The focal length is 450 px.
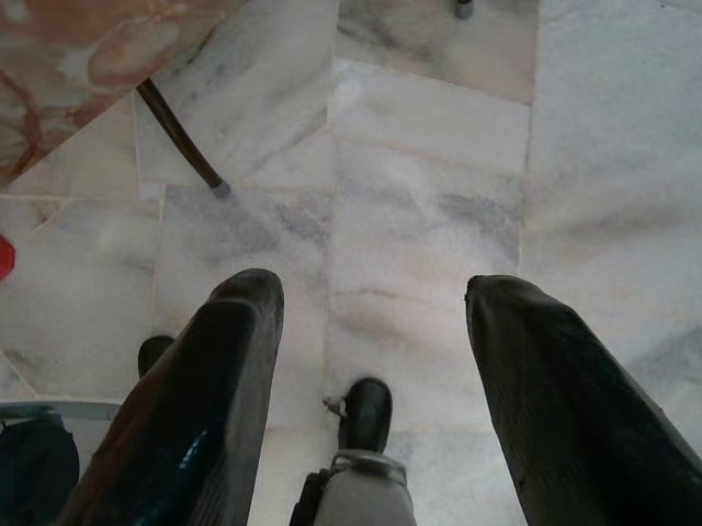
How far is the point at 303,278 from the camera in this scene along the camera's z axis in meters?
0.682

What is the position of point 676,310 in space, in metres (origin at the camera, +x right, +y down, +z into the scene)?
(0.487, 0.078, 0.662)

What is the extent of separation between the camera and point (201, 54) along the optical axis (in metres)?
0.699

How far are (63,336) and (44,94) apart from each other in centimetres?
42.9

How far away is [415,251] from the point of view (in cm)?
67.8

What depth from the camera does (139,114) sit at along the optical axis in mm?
693

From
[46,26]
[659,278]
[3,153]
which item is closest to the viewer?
[46,26]

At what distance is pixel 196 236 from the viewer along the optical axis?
69.3 cm

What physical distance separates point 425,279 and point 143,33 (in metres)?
0.471

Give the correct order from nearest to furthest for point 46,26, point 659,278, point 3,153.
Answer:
point 46,26 < point 3,153 < point 659,278

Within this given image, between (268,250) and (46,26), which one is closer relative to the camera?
(46,26)

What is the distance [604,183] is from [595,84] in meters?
0.159

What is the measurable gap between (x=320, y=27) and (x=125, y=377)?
24.86 inches

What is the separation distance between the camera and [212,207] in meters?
0.694

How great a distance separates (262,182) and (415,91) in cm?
28.0

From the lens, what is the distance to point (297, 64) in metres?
0.705

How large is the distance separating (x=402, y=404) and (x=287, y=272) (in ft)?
0.860

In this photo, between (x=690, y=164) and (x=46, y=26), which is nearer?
(x=46, y=26)

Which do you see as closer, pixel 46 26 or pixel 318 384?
pixel 46 26

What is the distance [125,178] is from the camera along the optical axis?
69.8 centimetres

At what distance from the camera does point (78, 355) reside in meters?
0.693

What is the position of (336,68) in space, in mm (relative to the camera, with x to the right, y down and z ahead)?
(-24, -302, 704)

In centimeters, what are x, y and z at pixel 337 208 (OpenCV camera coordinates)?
(-2.2, -7.7, 68.8)
